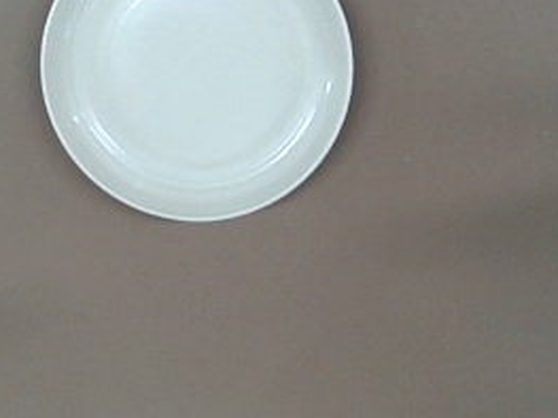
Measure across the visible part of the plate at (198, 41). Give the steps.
Physical size ≈ 19.7 cm
Edge pixels: (41, 65), (351, 65)
Size in pixels = 351 - 41 = 310 px
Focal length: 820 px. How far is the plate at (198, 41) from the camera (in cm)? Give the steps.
Depth = focal length · physical size / size in pixels = 820 · 19.7 / 310 = 52.1 cm
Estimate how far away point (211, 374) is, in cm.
59.6
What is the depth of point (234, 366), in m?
0.593
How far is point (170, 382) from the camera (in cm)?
59.8
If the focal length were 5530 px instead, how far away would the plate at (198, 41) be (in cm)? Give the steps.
Depth = focal length · physical size / size in pixels = 5530 · 19.7 / 310 = 351.4 cm
